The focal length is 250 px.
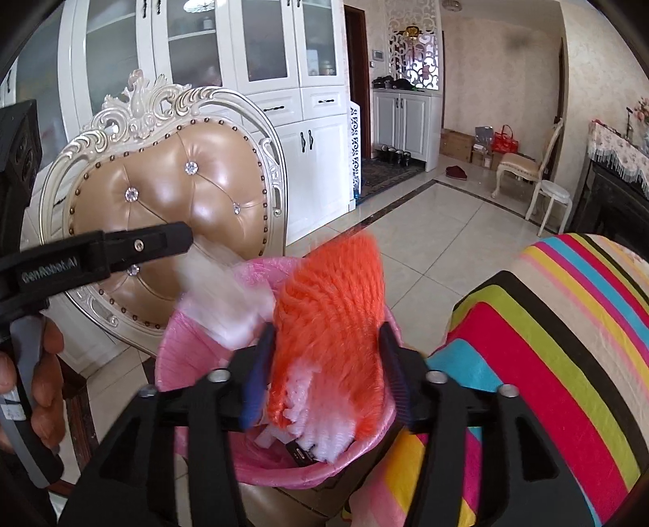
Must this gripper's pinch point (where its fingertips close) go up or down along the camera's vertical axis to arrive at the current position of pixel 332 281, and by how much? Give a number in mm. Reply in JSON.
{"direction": "up", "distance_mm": 29}

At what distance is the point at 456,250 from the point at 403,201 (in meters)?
0.762

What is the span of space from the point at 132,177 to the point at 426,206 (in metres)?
2.123

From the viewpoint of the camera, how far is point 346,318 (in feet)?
0.401

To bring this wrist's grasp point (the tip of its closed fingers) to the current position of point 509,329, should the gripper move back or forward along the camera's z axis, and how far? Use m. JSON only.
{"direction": "forward", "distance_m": 0.107}

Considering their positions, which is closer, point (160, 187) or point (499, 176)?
point (160, 187)

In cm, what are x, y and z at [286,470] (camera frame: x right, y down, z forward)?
(-2.9, 14.8, 13.7)

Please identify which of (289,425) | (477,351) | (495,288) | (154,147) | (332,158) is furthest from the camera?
(332,158)

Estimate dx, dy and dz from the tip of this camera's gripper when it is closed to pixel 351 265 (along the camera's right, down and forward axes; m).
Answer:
(0.012, -0.038, 0.004)

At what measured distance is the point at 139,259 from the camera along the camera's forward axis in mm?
104

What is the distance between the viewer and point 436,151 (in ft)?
8.840

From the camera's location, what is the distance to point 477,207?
2015 millimetres

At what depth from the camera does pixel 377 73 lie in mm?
2410

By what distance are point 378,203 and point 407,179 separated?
704 mm

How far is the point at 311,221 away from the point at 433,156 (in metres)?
2.035

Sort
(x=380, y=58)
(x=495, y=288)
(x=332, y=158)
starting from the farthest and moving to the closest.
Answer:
(x=380, y=58)
(x=332, y=158)
(x=495, y=288)

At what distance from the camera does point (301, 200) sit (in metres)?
1.591

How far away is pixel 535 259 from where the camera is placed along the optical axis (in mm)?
323

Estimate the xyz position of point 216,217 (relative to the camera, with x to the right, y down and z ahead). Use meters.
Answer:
(-0.206, -0.095, 0.432)

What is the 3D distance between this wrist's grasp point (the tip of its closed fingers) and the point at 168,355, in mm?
188

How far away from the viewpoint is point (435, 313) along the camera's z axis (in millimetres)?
1183

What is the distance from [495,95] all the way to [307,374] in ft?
13.667

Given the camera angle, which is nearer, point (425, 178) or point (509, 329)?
point (509, 329)

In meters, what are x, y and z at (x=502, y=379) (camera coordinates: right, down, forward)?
(0.182, 0.115, 0.192)

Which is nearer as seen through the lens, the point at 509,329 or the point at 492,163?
the point at 509,329

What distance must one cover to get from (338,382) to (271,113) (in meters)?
1.366

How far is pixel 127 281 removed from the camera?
34.8cm
